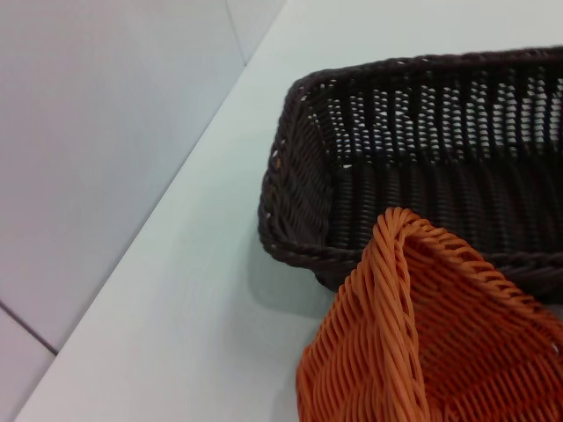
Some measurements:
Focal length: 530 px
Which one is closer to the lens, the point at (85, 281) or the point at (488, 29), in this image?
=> point at (85, 281)
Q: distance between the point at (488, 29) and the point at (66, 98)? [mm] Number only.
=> 475
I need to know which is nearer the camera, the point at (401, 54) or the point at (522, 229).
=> point at (522, 229)
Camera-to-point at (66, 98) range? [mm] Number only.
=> 423
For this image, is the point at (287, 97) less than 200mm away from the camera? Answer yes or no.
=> no
